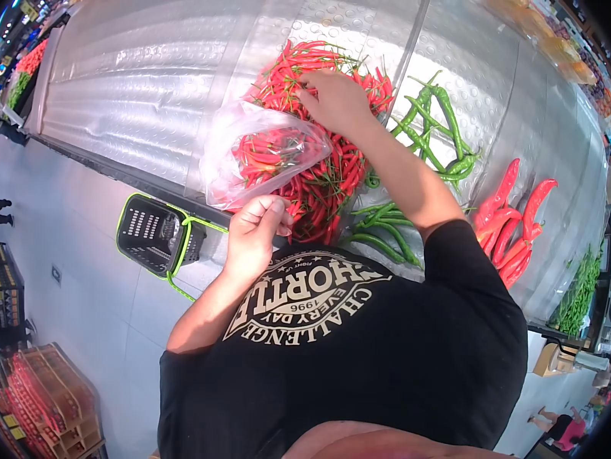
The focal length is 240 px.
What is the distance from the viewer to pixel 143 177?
0.617 metres

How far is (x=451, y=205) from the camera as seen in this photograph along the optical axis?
12.64 inches

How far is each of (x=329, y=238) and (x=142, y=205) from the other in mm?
1234

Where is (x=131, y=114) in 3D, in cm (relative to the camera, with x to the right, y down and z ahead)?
(-57.2, -38.4, 55.4)

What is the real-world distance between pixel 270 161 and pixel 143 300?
1.525 meters

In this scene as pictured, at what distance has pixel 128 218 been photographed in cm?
109.3

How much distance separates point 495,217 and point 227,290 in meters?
0.605

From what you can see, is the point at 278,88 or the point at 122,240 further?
the point at 122,240

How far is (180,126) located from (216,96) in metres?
0.145

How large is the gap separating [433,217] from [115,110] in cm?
97.8

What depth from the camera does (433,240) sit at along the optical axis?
32.3 cm

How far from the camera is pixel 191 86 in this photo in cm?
49.8

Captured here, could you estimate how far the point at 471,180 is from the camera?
1.571ft

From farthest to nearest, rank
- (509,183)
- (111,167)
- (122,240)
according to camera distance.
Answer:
(122,240)
(111,167)
(509,183)

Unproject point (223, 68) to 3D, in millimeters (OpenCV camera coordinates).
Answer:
(-201, -407, 465)

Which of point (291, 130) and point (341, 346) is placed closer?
point (341, 346)

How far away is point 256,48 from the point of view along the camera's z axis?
1.437 ft

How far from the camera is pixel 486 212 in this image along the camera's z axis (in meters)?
0.438

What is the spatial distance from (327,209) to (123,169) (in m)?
0.703

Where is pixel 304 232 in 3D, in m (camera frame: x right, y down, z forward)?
(-0.003, 0.007, 0.545)

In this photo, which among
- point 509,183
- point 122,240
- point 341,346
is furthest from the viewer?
point 122,240

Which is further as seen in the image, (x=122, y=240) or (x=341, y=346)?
(x=122, y=240)

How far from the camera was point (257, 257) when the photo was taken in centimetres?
30.5
